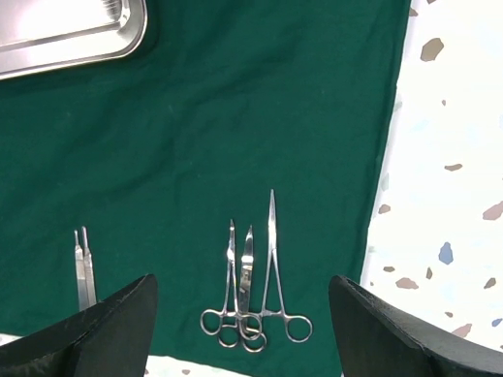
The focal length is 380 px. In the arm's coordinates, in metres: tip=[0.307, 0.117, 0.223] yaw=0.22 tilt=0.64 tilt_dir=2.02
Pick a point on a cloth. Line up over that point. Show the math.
Cloth: pixel (243, 98)
Spot straight below the gripper: (284, 198)
Offset right in the image: about -0.037 m
Offset up in the image: about 0.087 m
Image right, in the arm's axes = (cos(yaw), sin(yaw)) = (cos(0.22), sin(0.22)) = (0.976, 0.218)
Image up, in the arm's axes = (-sin(yaw), cos(yaw)) = (-0.218, 0.976)
Move = offset right * image right + offset up * image up = -0.037 * (0.976, 0.218) + 0.087 * (-0.218, 0.976) = (-0.055, 0.077) m
Goal = tip + move = (0.307, 0.117) + (-0.055, 0.077) = (0.252, 0.194) m
Length of the move = sqrt((-0.055)^2 + 0.077^2) = 0.095 m
Already lined up (within 0.02 m)? 0.095 >= 0.02, so no
